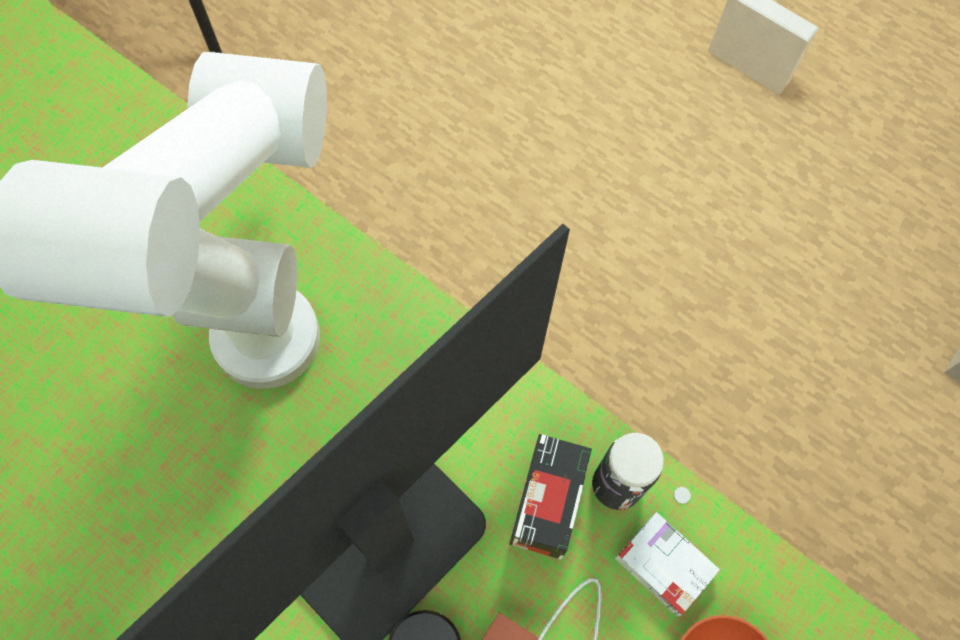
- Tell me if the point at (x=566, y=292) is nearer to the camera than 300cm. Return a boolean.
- true
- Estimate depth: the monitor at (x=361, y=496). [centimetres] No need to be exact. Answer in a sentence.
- The camera is separated from the monitor at (x=361, y=496) by 85cm.
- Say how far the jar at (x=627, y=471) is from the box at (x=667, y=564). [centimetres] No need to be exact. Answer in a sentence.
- The Euclidean distance from the jar at (x=627, y=471) to the box at (x=667, y=564) measures 15cm.
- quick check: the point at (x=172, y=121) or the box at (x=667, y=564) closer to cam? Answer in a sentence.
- Between the box at (x=667, y=564) and the point at (x=172, y=121), the nearer to the camera turns out to be the point at (x=172, y=121).
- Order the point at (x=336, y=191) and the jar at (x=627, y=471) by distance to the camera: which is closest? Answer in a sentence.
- Comparing the point at (x=336, y=191) and the jar at (x=627, y=471), the smaller distance from the camera belongs to the jar at (x=627, y=471).
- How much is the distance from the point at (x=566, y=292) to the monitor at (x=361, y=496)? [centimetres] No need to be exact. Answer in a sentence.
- From the point at (x=566, y=292) to the monitor at (x=361, y=496) it is 123cm.
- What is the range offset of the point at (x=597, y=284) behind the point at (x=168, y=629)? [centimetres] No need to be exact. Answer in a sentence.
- With the point at (x=168, y=629) set to zero depth, the point at (x=597, y=284) sits at 135cm.
